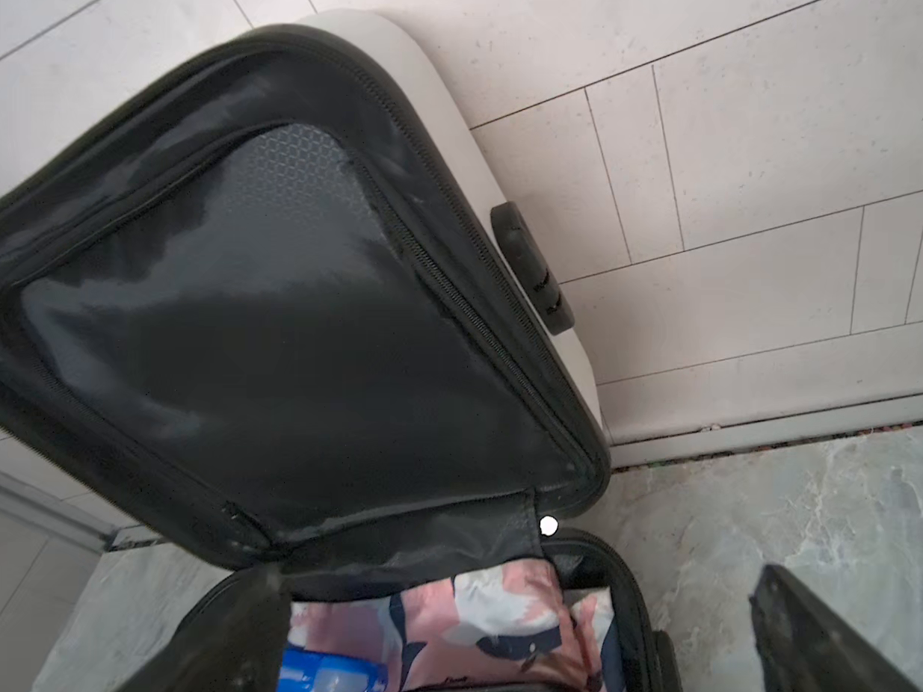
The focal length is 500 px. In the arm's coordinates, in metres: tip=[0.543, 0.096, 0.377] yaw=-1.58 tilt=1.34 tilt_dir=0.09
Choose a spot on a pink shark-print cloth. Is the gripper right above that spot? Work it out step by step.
Pink shark-print cloth: at (471, 629)
Spot straight below the gripper: below the picture
Offset right in the picture ≈ -0.133 m
Offset up in the picture ≈ 0.090 m
Picture right, in the arm's axes = (cos(yaw), sin(yaw)) = (cos(-1.58), sin(-1.58)) = (-0.009, -1.000)
Picture up, in the arm's axes = (-sin(yaw), cos(yaw)) = (1.000, -0.009)
Move = offset right × picture right + offset up × picture up = -0.133 × (-0.009, -1.000) + 0.090 × (1.000, -0.009) = (0.091, 0.132) m
Goal = tip + move = (0.543, 0.096) + (0.091, 0.132) = (0.634, 0.228) m
Length of the move = √(0.091² + 0.132²) = 0.160 m
Lined up (within 0.02 m)? 0.160 ≥ 0.02, so no
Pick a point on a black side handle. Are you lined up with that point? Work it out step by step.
Black side handle: at (511, 230)
Spot straight below the gripper: below the picture
Offset right in the picture ≈ -0.012 m
Offset up in the picture ≈ 0.179 m
Picture right, in the arm's axes = (cos(yaw), sin(yaw)) = (cos(-1.58), sin(-1.58)) = (-0.009, -1.000)
Picture up, in the arm's axes = (-sin(yaw), cos(yaw)) = (1.000, -0.009)
Move = offset right × picture right + offset up × picture up = -0.012 × (-0.009, -1.000) + 0.179 × (1.000, -0.009) = (0.179, 0.010) m
Goal = tip + move = (0.543, 0.096) + (0.179, 0.010) = (0.722, 0.106) m
Length of the move = √(0.179² + 0.010²) = 0.179 m
Lined up (within 0.02 m)? 0.179 ≥ 0.02, so no
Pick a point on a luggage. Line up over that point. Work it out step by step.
Luggage: at (257, 314)
Spot straight below the gripper: below the picture
Offset right in the picture ≈ -0.176 m
Offset up in the picture ≈ 0.187 m
Picture right, in the arm's axes = (cos(yaw), sin(yaw)) = (cos(-1.58), sin(-1.58)) = (-0.009, -1.000)
Picture up, in the arm's axes = (-sin(yaw), cos(yaw)) = (1.000, -0.009)
Move = offset right × picture right + offset up × picture up = -0.176 × (-0.009, -1.000) + 0.187 × (1.000, -0.009) = (0.189, 0.174) m
Goal = tip + move = (0.543, 0.096) + (0.189, 0.174) = (0.732, 0.270) m
Length of the move = √(0.189² + 0.174²) = 0.257 m
Lined up already (within 0.02 m)? 0.257 ≥ 0.02, so no
